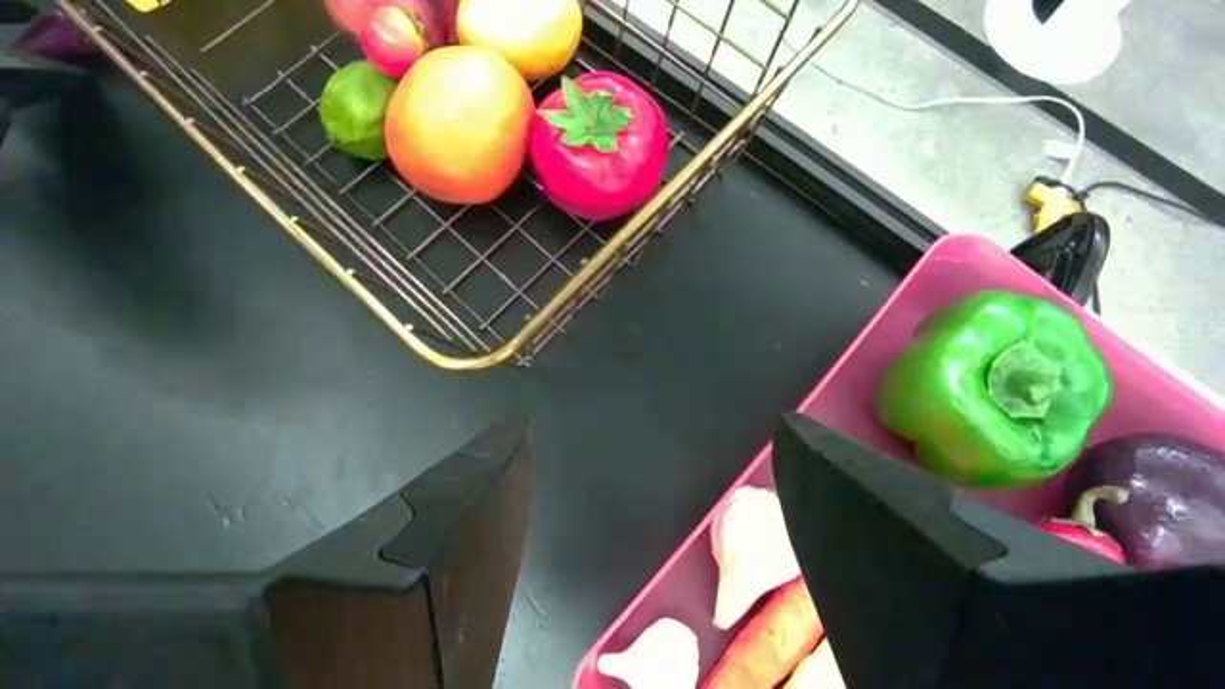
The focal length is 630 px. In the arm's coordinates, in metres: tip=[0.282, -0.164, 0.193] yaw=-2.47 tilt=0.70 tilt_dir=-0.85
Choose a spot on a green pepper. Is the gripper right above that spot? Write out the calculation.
Green pepper: at (998, 389)
Spot straight below the gripper: (646, 519)
Error right in the image: about 0.134 m
Error up in the image: about 0.044 m
Image right, in the arm's axes = (cos(yaw), sin(yaw)) = (cos(-2.47), sin(-2.47)) = (-0.783, -0.622)
Image up, in the arm's axes = (-sin(yaw), cos(yaw)) = (0.622, -0.783)
Move = error right * image right + error up * image up = 0.134 * (-0.783, -0.622) + 0.044 * (0.622, -0.783) = (-0.078, -0.118) m
New position = tip + move = (0.282, -0.164) + (-0.078, -0.118) = (0.204, -0.282) m
Distance to move = sqrt((-0.078)^2 + (-0.118)^2) = 0.141 m
Lined up (within 0.02 m)? 0.141 >= 0.02, so no
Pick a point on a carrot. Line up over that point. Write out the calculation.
Carrot: at (776, 640)
Spot straight below the gripper: (646, 519)
Error right in the image: about 0.053 m
Error up in the image: about -0.049 m
Image right, in the arm's axes = (cos(yaw), sin(yaw)) = (cos(-2.47), sin(-2.47)) = (-0.783, -0.622)
Image up, in the arm's axes = (-sin(yaw), cos(yaw)) = (0.622, -0.783)
Move = error right * image right + error up * image up = 0.053 * (-0.783, -0.622) + (-0.049) * (0.622, -0.783) = (-0.072, 0.005) m
New position = tip + move = (0.282, -0.164) + (-0.072, 0.005) = (0.210, -0.159) m
Distance to move = sqrt((-0.072)^2 + 0.005^2) = 0.072 m
Lined up to begin with (within 0.02 m)? 0.072 >= 0.02, so no
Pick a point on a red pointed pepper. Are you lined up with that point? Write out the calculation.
Red pointed pepper: at (1078, 525)
Spot straight below the gripper: (646, 519)
Error right in the image: about 0.171 m
Error up in the image: about -0.005 m
Image right, in the arm's axes = (cos(yaw), sin(yaw)) = (cos(-2.47), sin(-2.47)) = (-0.783, -0.622)
Image up, in the arm's axes = (-sin(yaw), cos(yaw)) = (0.622, -0.783)
Move = error right * image right + error up * image up = 0.171 * (-0.783, -0.622) + (-0.005) * (0.622, -0.783) = (-0.137, -0.102) m
New position = tip + move = (0.282, -0.164) + (-0.137, -0.102) = (0.145, -0.266) m
Distance to move = sqrt((-0.137)^2 + (-0.102)^2) = 0.171 m
Lined up (within 0.02 m)? 0.171 >= 0.02, so no
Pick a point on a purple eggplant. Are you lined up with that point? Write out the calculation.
Purple eggplant: at (1168, 525)
Spot straight below the gripper: (646, 519)
Error right in the image: about 0.201 m
Error up in the image: about -0.005 m
Image right, in the arm's axes = (cos(yaw), sin(yaw)) = (cos(-2.47), sin(-2.47)) = (-0.783, -0.622)
Image up, in the arm's axes = (-sin(yaw), cos(yaw)) = (0.622, -0.783)
Move = error right * image right + error up * image up = 0.201 * (-0.783, -0.622) + (-0.005) * (0.622, -0.783) = (-0.160, -0.121) m
New position = tip + move = (0.282, -0.164) + (-0.160, -0.121) = (0.122, -0.285) m
Distance to move = sqrt((-0.160)^2 + (-0.121)^2) = 0.201 m
Lined up (within 0.02 m)? 0.201 >= 0.02, so no
